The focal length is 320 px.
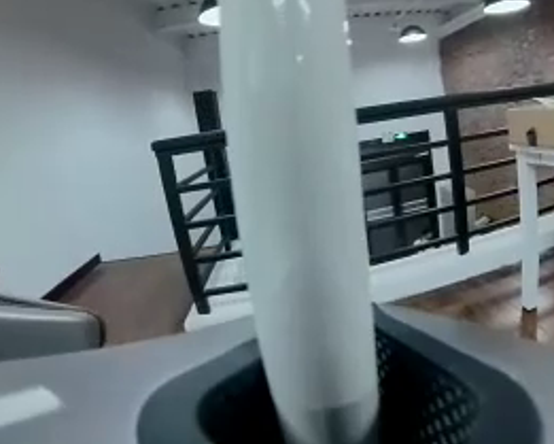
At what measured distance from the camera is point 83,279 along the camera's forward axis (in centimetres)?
269.1

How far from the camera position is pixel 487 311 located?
4.147 ft

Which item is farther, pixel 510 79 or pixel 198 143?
pixel 510 79

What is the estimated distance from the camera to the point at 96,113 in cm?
302.3

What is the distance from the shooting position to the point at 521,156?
38.22 inches

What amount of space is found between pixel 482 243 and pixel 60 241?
9.826ft

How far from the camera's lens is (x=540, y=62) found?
10.428 feet

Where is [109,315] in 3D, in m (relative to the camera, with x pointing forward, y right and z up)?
(2.042, -1.065, -0.613)

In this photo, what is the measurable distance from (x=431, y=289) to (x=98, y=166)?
10.184ft

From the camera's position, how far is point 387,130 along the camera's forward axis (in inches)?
252.47

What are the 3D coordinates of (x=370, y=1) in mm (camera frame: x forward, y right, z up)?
(4027, 1338, 3400)

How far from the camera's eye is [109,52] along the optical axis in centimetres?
315.7

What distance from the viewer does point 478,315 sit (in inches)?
49.75

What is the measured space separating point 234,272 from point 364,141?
527.5cm

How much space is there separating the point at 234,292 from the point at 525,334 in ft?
4.35
